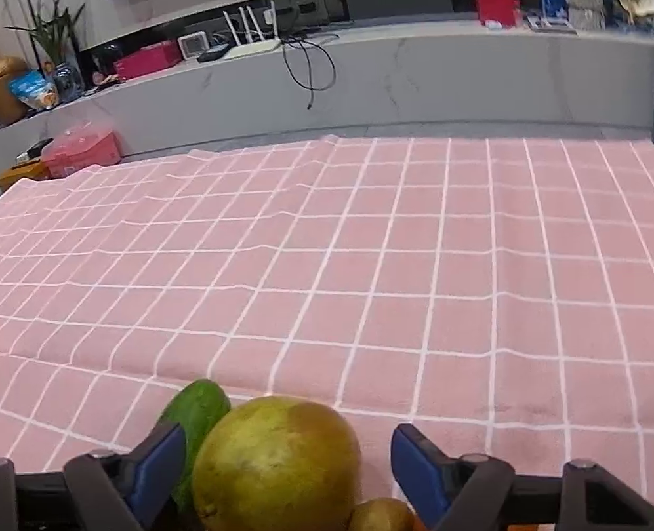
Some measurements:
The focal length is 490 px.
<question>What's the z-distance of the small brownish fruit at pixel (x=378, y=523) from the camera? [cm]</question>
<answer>17</answer>
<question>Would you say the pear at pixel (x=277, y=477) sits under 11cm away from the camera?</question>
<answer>Nope</answer>
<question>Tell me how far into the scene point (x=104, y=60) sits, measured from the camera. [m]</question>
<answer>1.99</answer>
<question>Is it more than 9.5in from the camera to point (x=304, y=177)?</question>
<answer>Yep</answer>
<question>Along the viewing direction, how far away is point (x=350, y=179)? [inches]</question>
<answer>18</answer>
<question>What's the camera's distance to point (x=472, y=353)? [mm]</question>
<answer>257</answer>
